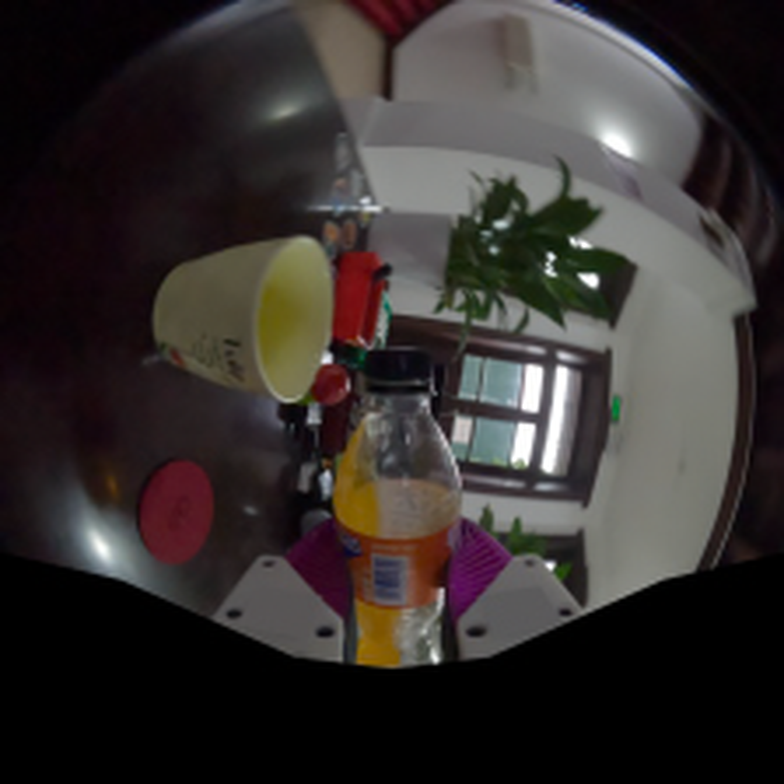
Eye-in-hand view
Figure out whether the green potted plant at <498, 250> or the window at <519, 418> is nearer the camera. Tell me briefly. It's the green potted plant.
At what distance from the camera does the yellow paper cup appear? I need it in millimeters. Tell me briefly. 120 millimeters or so.
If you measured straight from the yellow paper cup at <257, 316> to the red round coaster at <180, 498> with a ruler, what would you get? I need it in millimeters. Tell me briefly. roughly 162 millimeters
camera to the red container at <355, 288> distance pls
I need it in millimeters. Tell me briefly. Estimated at 427 millimeters.
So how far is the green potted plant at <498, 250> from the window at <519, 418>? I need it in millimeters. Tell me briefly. It's about 3301 millimeters.
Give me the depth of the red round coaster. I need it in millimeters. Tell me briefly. Around 176 millimeters.
